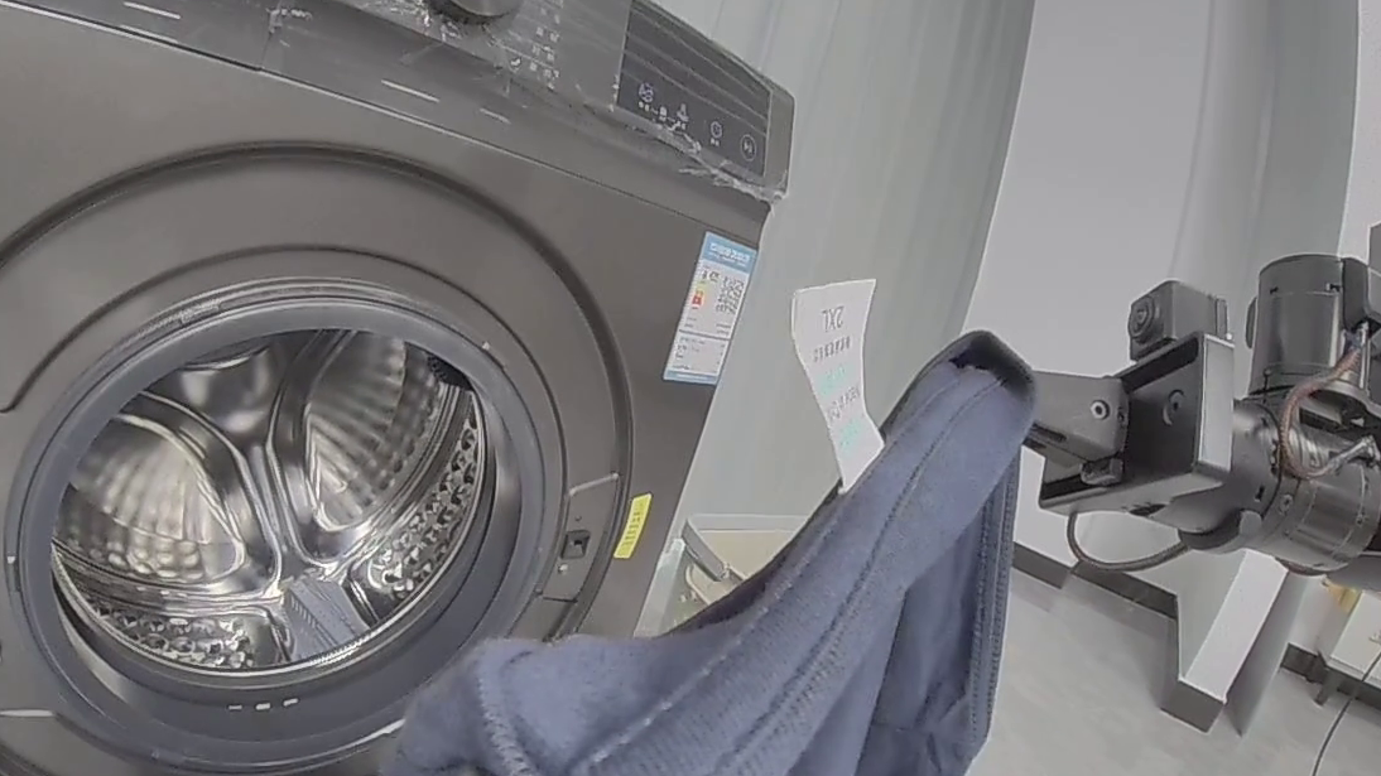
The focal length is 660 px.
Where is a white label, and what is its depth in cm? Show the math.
Location: (715, 295)
Endpoints: (688, 382), (733, 241)
Size in the image = √((733 − 688)² + (382 − 241)²) = 148 px
True size ≈ 11.2 cm
Depth = focal length × true size / size in the image = 660 × 11.2 / 148 = 49.9 cm
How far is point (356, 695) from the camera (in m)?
0.42
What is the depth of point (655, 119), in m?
0.40
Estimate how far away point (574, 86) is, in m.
0.36
